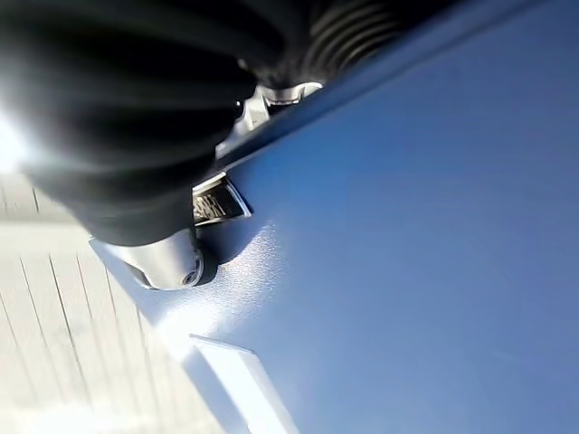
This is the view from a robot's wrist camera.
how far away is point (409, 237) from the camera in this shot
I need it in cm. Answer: Close to 7.2 centimeters.
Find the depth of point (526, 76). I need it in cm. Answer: 4.8 centimeters.
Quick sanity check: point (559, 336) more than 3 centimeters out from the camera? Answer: yes
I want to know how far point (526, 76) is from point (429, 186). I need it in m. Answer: They're about 0.024 meters apart.
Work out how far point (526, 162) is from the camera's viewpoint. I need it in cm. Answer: About 5.2 centimeters from the camera.
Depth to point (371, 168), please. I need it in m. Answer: Approximately 0.071 meters.
